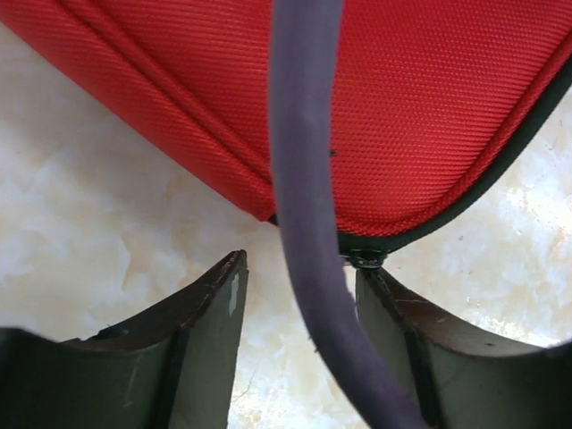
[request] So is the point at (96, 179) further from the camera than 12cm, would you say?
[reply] Yes.
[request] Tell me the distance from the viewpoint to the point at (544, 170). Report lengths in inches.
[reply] 9.5
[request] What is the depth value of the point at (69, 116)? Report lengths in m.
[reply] 0.185
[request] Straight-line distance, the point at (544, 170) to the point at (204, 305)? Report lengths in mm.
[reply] 243
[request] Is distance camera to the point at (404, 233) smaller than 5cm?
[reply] No.
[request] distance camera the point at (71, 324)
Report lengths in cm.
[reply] 18.9
